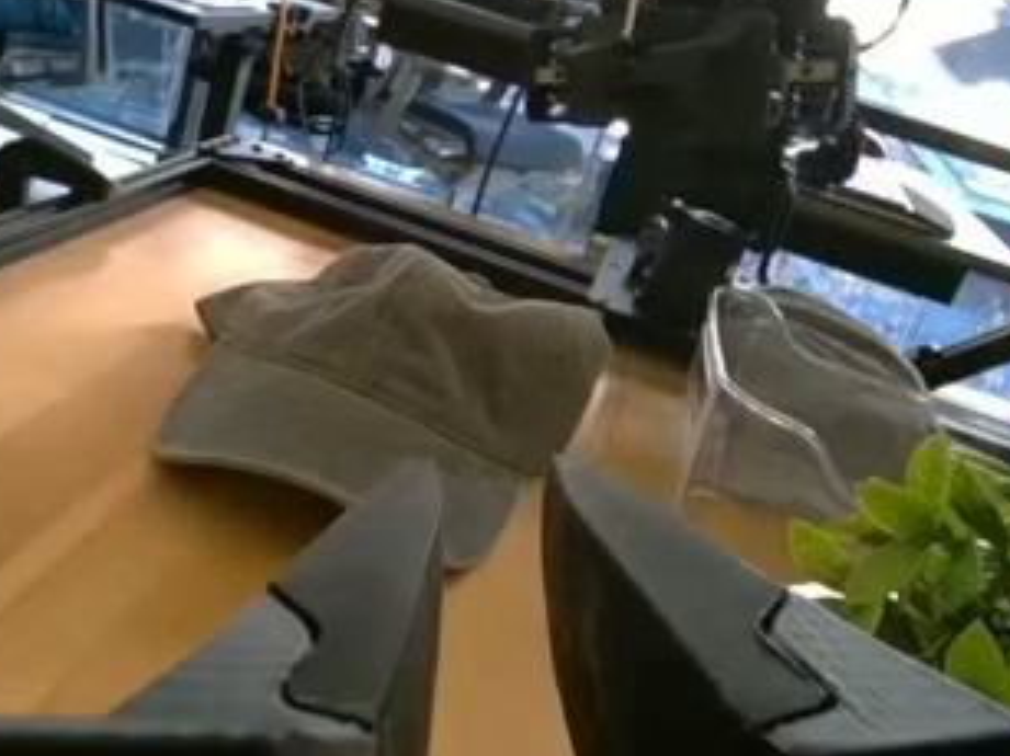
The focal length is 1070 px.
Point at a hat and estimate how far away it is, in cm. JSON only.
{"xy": [383, 366], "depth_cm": 47.7}
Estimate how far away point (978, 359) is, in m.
0.735
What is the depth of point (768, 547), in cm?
50.1
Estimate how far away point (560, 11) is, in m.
1.215
